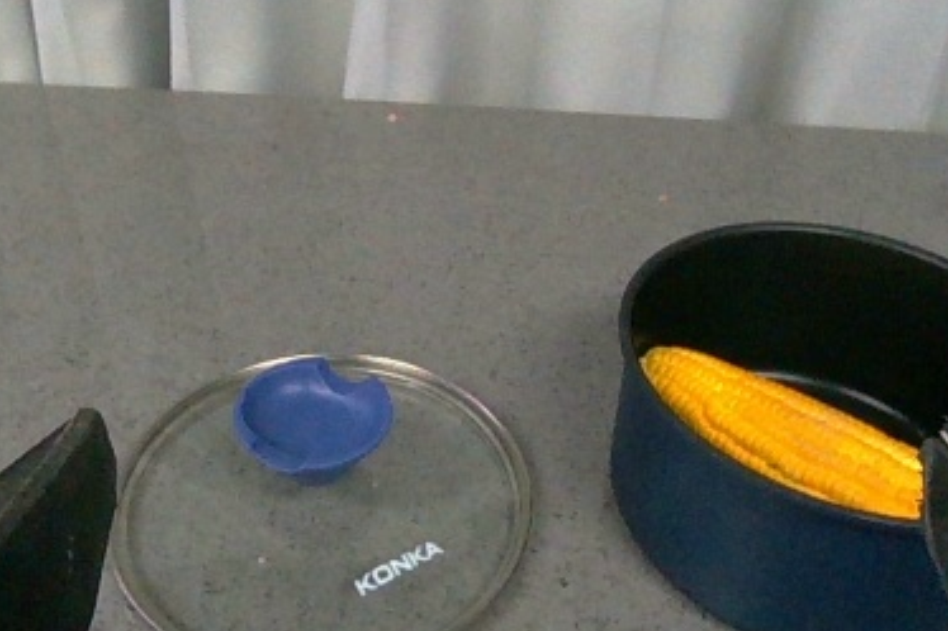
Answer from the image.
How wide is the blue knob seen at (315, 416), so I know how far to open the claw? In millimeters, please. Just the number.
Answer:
58
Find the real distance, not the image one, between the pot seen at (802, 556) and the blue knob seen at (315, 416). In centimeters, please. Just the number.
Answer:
18.0
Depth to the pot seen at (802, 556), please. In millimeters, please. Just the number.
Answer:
325
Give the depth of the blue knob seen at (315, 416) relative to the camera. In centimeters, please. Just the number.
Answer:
39.2
